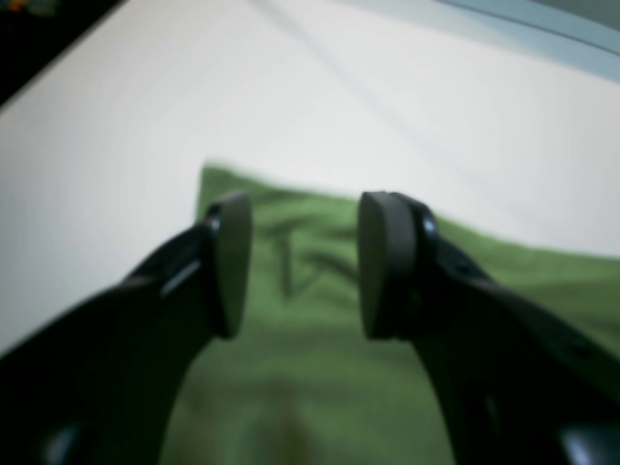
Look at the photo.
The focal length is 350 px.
Tell me the distance from the camera to pixel [570, 66]. (Unit: inches) Answer: 14.9 inches
What distance separates pixel [558, 198] from the camera in inches? Answer: 11.3 inches
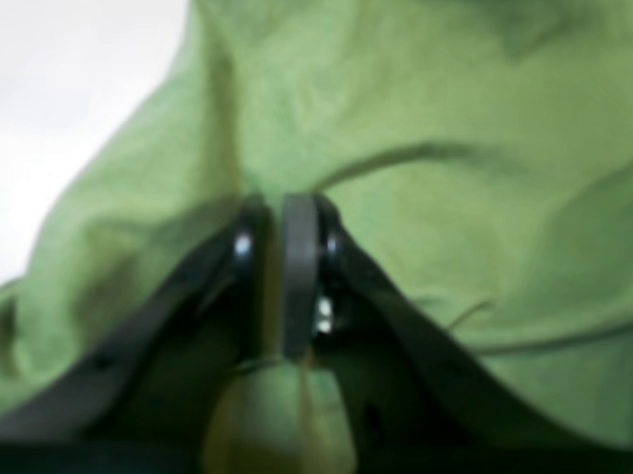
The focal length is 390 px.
Tell me the distance from the camera to pixel [290, 144]. (Unit: inches) Answer: 5.3 inches
What distance separates pixel [105, 95] from the camera in inches? Answer: 5.1 inches
